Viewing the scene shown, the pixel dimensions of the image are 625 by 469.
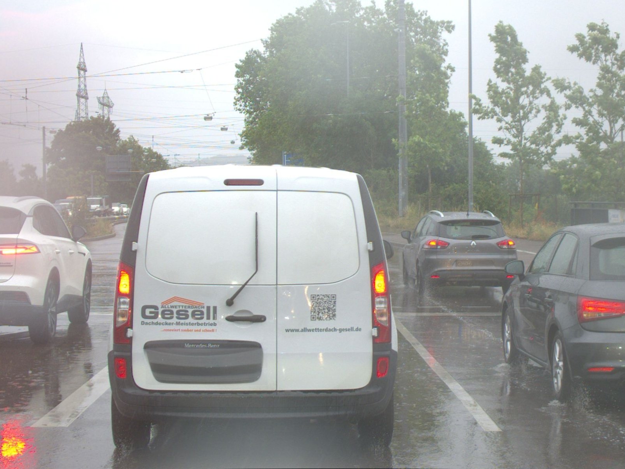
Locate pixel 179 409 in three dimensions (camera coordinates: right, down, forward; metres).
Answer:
(-0.76, 0.99, 7.60)

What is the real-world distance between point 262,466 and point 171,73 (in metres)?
2.27

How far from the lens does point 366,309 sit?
302 inches

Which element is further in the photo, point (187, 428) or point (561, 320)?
point (561, 320)

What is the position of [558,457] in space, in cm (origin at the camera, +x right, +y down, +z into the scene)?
(176, 158, 957)

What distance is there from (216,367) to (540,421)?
301 centimetres

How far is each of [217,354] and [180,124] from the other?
1312 mm

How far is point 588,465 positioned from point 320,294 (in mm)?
3188

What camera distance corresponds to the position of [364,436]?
7725 millimetres

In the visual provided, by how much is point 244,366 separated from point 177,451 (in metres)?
0.62

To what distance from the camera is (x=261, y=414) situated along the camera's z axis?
25.0 feet

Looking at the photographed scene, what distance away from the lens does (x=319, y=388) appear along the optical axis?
7.62 meters

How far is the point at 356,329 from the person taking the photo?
25.2ft

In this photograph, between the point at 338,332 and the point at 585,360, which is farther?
the point at 585,360

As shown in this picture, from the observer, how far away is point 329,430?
25.1 feet

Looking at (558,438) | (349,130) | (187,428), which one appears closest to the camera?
(187,428)

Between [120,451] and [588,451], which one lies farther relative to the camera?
[588,451]

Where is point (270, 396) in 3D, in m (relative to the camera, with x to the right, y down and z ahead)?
(-0.24, 0.91, 7.58)

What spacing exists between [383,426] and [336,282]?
33.6 inches

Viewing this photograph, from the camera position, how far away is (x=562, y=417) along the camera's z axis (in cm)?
985

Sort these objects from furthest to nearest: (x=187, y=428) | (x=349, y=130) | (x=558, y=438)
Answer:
(x=349, y=130) > (x=558, y=438) > (x=187, y=428)

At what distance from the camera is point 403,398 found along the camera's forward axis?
25.3ft

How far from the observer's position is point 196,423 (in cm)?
758
